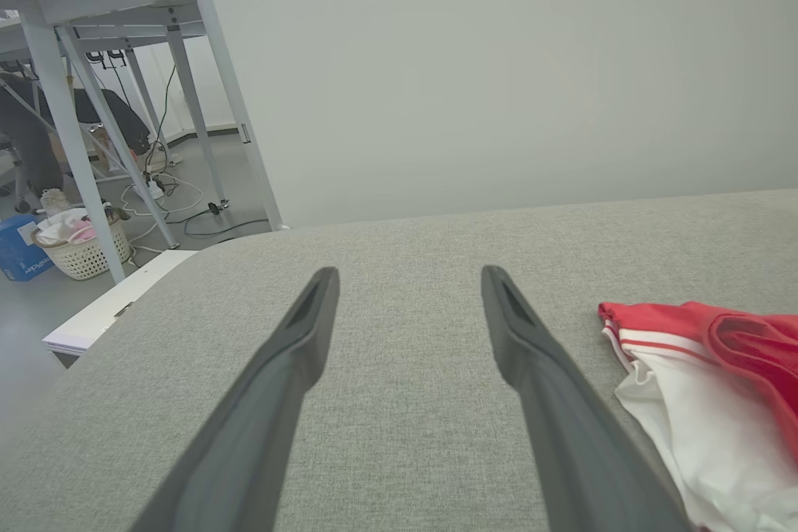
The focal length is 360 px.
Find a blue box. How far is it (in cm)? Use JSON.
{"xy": [22, 259], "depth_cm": 127.0}
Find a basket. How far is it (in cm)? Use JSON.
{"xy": [78, 259], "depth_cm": 117.9}
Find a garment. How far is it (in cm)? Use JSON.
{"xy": [695, 348], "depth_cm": 21.1}
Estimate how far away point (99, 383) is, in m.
0.293
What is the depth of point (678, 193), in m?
0.638
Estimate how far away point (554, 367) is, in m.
0.072
